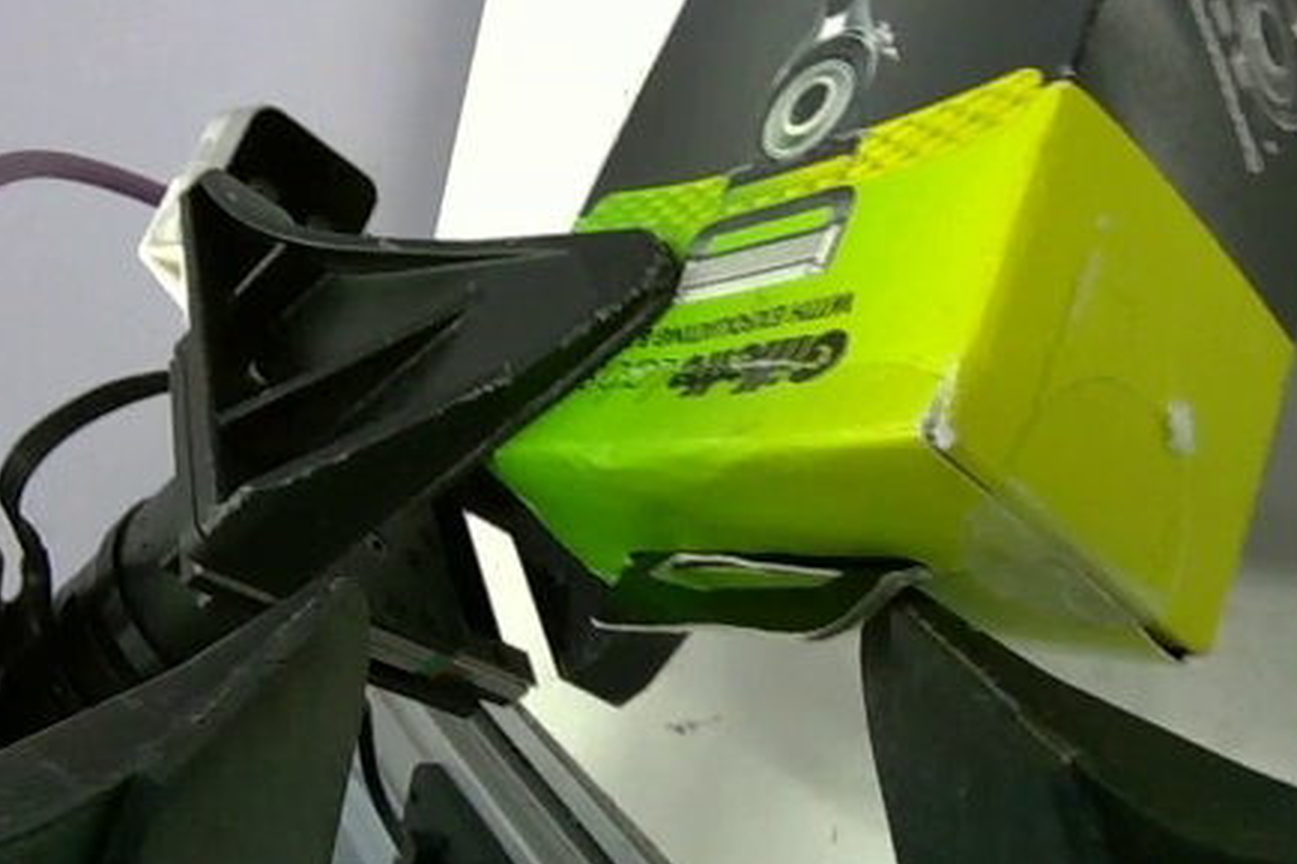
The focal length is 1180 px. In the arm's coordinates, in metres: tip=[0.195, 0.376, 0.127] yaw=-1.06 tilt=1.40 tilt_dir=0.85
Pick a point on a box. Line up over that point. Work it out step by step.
Box: pixel (921, 390)
Spot straight below the gripper: (1220, 659)
Gap right in the image: about 0.047 m, after correcting for the viewing angle (in raw pixels, the point is left of the landing spot)
Gap up in the image: about 0.014 m
Image right, in the arm's axes = (cos(yaw), sin(yaw)) = (cos(-1.06), sin(-1.06)) = (0.489, -0.872)
Image up, in the arm's axes = (-sin(yaw), cos(yaw)) = (0.872, 0.489)
Move = gap right * image right + gap up * image up = 0.047 * (0.489, -0.872) + 0.014 * (0.872, 0.489) = (0.035, -0.034) m
New position = tip + move = (0.195, 0.376) + (0.035, -0.034) = (0.230, 0.342) m
Length of the move = sqrt(0.035^2 + (-0.034)^2) = 0.049 m
Lined up before the move (within 0.02 m)? 0.049 >= 0.02, so no
